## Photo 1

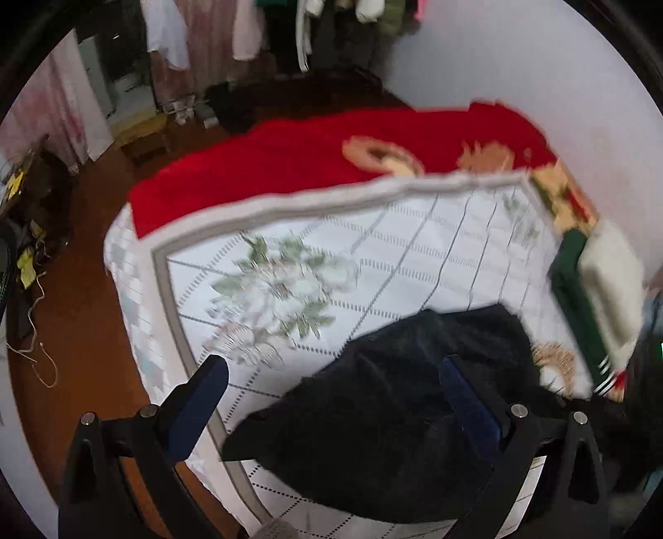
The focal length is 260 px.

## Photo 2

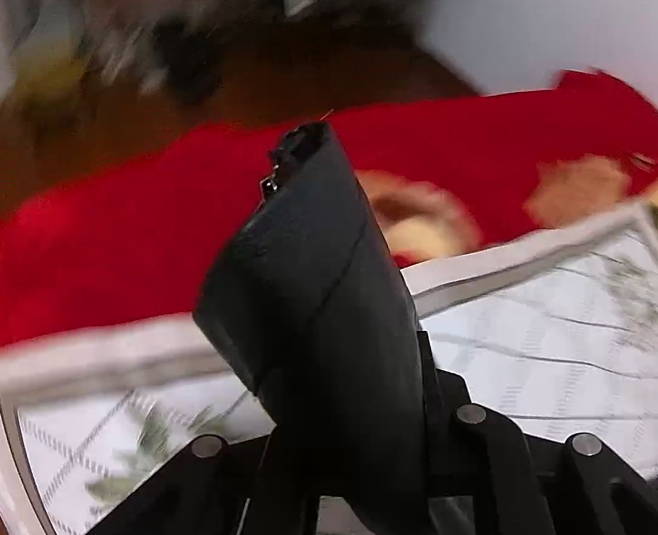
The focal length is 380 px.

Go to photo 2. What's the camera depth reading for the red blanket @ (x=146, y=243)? approximately 30.3cm
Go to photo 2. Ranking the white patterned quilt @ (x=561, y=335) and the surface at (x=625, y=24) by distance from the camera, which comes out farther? the surface at (x=625, y=24)
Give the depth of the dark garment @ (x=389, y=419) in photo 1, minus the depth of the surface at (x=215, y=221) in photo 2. -9.7cm
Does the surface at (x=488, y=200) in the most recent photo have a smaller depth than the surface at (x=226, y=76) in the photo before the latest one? yes
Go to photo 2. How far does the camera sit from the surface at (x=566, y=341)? approximately 35.6cm
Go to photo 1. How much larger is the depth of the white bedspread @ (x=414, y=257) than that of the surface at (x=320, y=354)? approximately 7.6cm
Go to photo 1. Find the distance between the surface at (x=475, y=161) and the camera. approximately 48.6cm
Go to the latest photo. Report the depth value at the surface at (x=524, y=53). approximately 108.0cm
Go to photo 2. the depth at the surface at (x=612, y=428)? approximately 31.1cm
